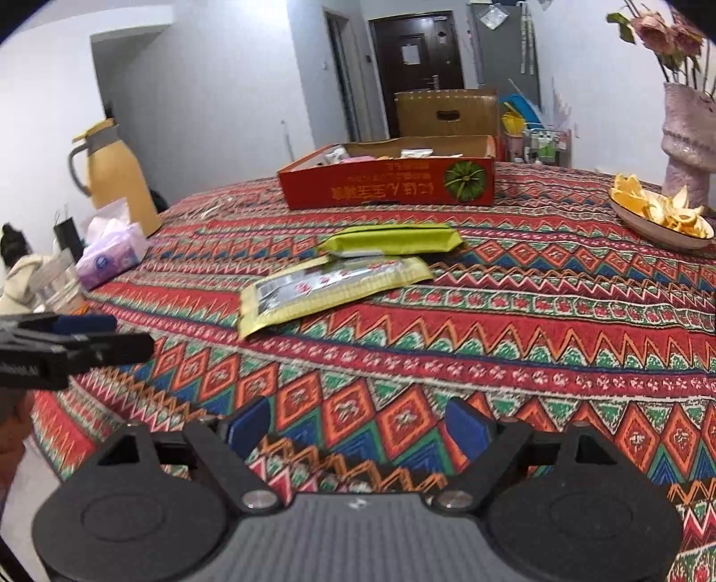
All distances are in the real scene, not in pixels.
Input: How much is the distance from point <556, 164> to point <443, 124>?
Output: 1010 mm.
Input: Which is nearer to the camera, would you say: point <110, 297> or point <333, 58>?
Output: Point <110, 297>.
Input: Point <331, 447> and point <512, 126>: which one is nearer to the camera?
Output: Point <331, 447>.
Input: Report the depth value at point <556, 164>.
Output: 1561 mm.
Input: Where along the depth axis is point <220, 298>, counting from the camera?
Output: 332 mm.
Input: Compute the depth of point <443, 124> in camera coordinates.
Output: 1059 mm.
